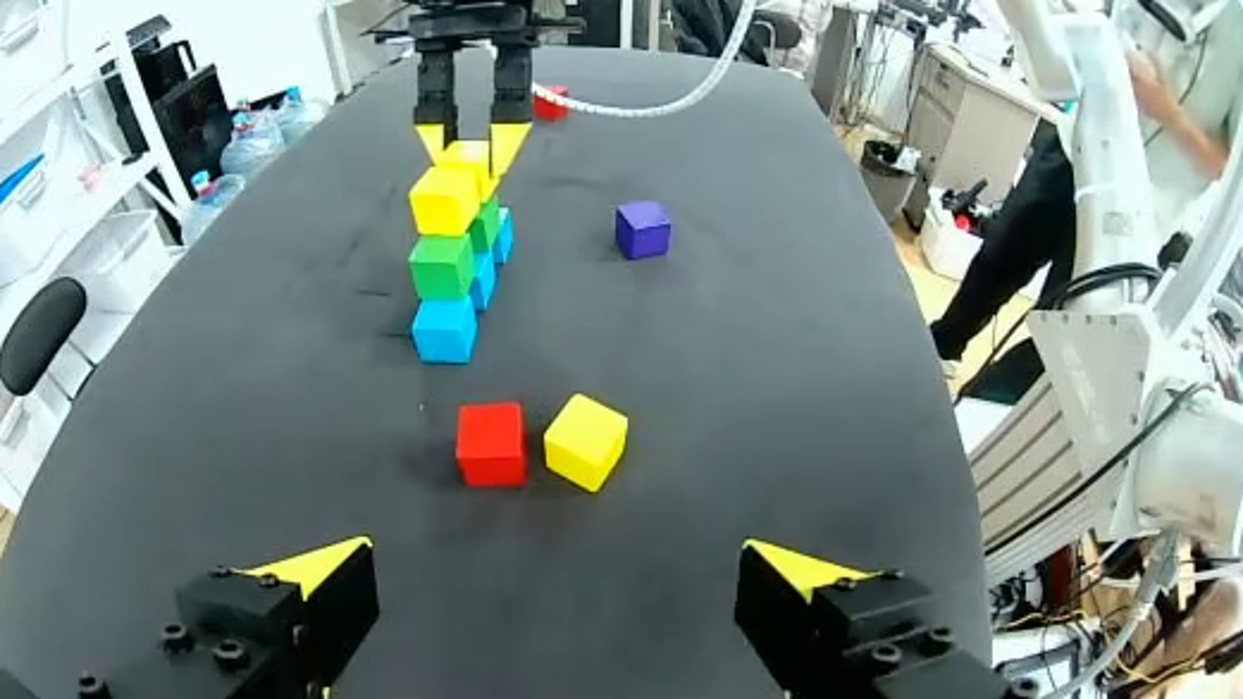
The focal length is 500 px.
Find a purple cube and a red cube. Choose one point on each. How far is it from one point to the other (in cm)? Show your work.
Purple cube: pixel (640, 220), depth ≈ 34.4 cm
Red cube: pixel (492, 449), depth ≈ 23.5 cm
Difference in the image plane ≈ 16.9 cm
Depth difference = 34.4 - 23.5 = 10.9 cm
Distance = sqrt(difference in the image plane^2 + depth difference^2) = sqrt(16.9^2 + 10.9^2) = 20.1 cm
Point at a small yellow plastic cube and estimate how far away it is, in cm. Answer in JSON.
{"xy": [466, 156], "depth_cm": 29.5}
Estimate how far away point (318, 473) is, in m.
0.26
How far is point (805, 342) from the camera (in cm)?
30.7
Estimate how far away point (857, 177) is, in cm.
45.2
